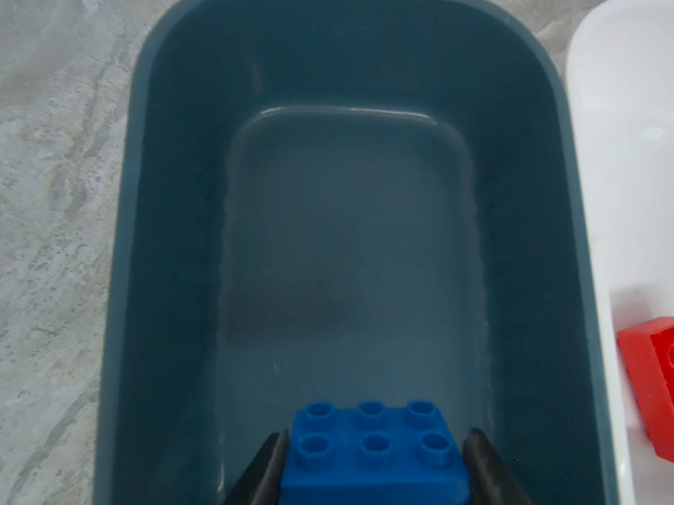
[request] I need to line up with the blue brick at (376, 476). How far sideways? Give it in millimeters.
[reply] That's 1 millimetre right.
